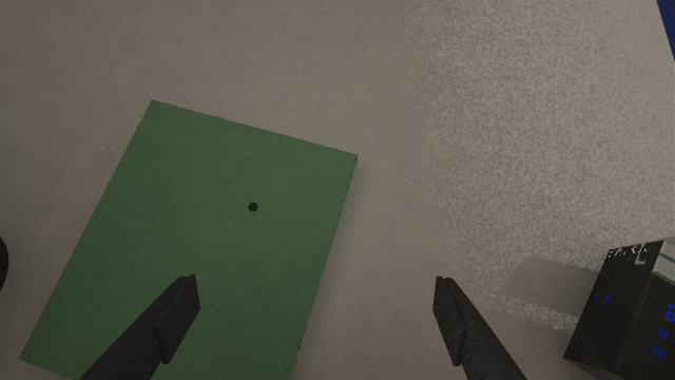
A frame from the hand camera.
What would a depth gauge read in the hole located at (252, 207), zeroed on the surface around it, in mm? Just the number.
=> 6
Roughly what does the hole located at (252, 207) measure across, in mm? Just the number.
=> 5
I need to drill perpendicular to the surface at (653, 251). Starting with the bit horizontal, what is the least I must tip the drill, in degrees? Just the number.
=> 1
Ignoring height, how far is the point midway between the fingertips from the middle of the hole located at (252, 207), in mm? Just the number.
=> 57
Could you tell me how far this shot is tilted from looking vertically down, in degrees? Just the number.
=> 17
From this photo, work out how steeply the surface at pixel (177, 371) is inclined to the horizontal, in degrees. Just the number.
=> 0
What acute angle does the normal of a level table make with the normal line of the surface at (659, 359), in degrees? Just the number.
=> 0
